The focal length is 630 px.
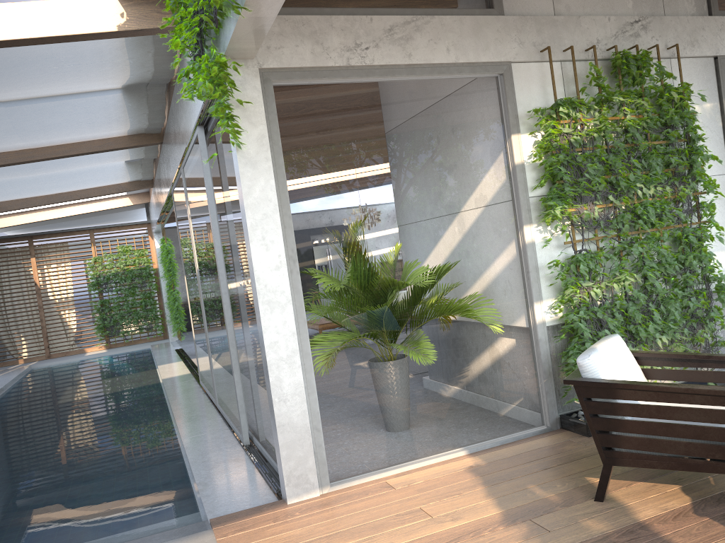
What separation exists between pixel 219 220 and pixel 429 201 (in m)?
2.06

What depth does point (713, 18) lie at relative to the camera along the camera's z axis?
511 cm

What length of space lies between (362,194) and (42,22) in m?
2.72

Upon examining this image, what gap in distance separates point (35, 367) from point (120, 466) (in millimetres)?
10637

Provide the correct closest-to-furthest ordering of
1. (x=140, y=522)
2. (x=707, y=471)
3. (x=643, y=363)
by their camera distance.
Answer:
(x=707, y=471) < (x=643, y=363) < (x=140, y=522)

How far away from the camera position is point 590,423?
3.24 m

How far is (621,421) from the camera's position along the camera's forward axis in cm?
315

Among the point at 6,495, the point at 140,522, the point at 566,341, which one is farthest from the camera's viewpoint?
the point at 6,495

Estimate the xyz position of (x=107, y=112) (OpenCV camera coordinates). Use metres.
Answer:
(-3.00, -1.87, 7.39)

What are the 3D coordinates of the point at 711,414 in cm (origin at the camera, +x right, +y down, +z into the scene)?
(162, 67, 292)

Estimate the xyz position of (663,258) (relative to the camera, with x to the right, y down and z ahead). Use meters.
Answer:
(2.22, -0.10, 4.63)

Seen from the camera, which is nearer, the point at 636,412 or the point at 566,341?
the point at 636,412

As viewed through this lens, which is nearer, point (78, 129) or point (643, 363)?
point (643, 363)

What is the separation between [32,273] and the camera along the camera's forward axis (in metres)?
15.9

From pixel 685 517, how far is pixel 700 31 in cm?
394

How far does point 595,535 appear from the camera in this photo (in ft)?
9.54

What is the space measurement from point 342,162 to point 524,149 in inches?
54.5

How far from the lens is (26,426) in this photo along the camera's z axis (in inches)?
306

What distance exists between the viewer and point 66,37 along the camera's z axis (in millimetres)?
4661

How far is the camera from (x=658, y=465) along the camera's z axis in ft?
10.1

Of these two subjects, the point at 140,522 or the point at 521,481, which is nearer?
the point at 521,481

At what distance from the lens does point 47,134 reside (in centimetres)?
756

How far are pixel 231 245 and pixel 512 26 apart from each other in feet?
8.79
